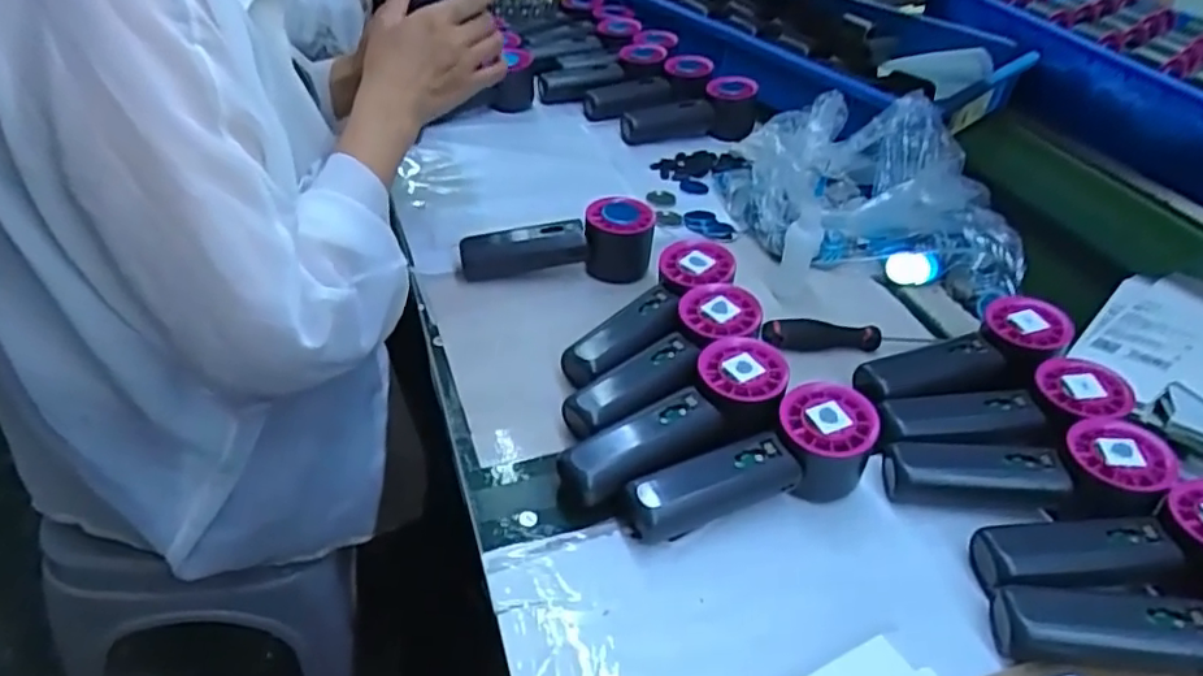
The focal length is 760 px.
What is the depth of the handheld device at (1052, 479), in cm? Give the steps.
Opposite edges: (884, 481), (1178, 462)
Real size ~ 18.2 cm
Size in pixels = sqrt((1178 - 884)**2 + (481 - 462)**2) = 295 px
Distance = focal length * real size / size in pixels = 760 * 18.2 / 295 = 46.9 cm
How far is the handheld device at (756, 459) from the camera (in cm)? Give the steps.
Opposite edges: (641, 543), (874, 409)
Real size ~ 16.0 cm
Size in pixels = sqrt((874 - 641)**2 + (543 - 409)**2) = 269 px
Distance = focal length * real size / size in pixels = 760 * 16.0 / 269 = 45.2 cm
